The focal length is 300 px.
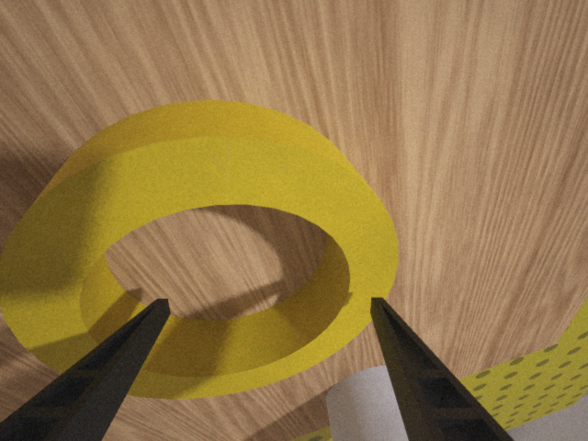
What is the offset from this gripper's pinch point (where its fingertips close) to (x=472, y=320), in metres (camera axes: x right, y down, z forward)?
(0.117, 0.035, 0.093)

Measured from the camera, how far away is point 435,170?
108mm

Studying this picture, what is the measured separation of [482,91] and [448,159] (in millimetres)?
23

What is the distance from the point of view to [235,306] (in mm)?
128

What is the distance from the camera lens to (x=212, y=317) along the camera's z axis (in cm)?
12.9

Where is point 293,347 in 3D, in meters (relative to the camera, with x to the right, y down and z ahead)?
(0.000, 0.048, 0.116)

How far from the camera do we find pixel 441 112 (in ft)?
0.310

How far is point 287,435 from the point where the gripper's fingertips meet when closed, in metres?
0.198

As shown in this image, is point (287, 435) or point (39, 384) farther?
point (287, 435)

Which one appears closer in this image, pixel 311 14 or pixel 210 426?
pixel 311 14

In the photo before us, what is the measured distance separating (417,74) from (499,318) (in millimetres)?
178

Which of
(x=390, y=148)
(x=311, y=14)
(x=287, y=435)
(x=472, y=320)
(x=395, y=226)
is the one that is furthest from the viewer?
(x=287, y=435)

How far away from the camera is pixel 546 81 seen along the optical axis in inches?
3.79

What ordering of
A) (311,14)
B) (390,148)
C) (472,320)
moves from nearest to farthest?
(311,14) < (390,148) < (472,320)

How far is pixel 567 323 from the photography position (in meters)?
0.227

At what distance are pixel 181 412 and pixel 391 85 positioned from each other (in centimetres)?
19.5

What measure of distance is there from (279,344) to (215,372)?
2.6cm

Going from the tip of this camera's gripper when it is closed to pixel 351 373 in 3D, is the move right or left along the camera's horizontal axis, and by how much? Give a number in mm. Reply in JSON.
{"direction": "right", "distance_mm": 44}

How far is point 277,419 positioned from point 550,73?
0.772 ft

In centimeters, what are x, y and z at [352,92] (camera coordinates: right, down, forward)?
(1.6, -3.5, 8.4)

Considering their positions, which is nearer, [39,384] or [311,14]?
[311,14]

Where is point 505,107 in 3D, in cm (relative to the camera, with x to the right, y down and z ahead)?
(6.9, -3.7, 9.9)

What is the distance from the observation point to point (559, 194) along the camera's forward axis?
0.132 meters

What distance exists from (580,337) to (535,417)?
0.797 ft

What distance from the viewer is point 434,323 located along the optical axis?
0.178m

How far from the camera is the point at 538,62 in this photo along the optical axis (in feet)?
0.301

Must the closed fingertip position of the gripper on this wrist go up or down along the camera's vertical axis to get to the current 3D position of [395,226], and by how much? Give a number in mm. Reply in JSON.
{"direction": "up", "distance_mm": 24}
